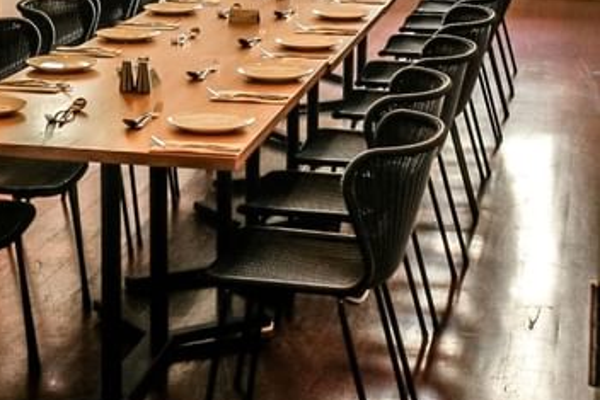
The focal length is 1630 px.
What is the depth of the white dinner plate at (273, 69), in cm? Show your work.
Edge pixels: (237, 70), (317, 70)
Actual span ≈ 25.7 cm
Span in the image = 317 - 237 = 80 px
Depth = focal length × actual span / span in the image = 1630 × 25.7 / 80 = 523.6 cm
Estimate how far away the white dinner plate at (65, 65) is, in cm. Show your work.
Edge pixels: (27, 65), (94, 65)
Actual span ≈ 22.5 cm
Span in the image = 94 - 27 = 67 px
Depth = focal length × actual span / span in the image = 1630 × 22.5 / 67 = 547.4 cm
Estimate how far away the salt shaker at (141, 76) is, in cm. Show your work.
Edge pixels: (142, 57), (142, 94)
Actual span ≈ 11.6 cm
Span in the image = 94 - 57 = 37 px
Depth = focal length × actual span / span in the image = 1630 × 11.6 / 37 = 511.0 cm
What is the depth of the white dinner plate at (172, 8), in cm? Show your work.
Edge pixels: (145, 6), (198, 9)
Actual span ≈ 21.9 cm
Span in the image = √((198 - 145)² + (9 - 6)²) = 53 px
Depth = focal length × actual span / span in the image = 1630 × 21.9 / 53 = 673.5 cm
